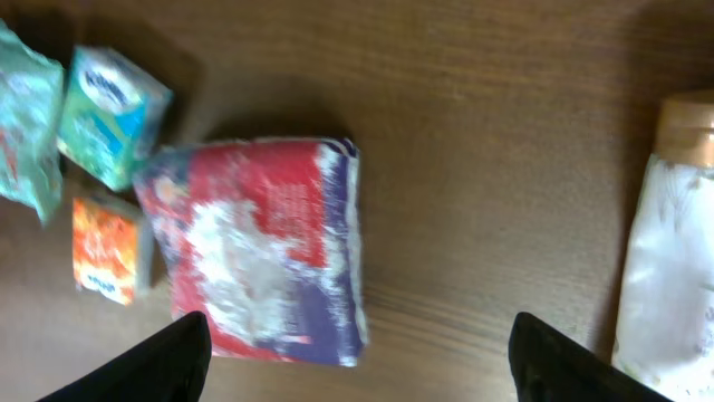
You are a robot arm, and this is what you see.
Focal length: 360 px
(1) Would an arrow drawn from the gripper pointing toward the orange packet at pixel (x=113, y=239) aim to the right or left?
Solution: left
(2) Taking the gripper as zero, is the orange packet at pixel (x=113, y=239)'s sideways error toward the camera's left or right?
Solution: left
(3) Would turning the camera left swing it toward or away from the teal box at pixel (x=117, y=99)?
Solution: toward
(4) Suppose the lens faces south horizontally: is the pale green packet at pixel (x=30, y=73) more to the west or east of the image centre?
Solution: east
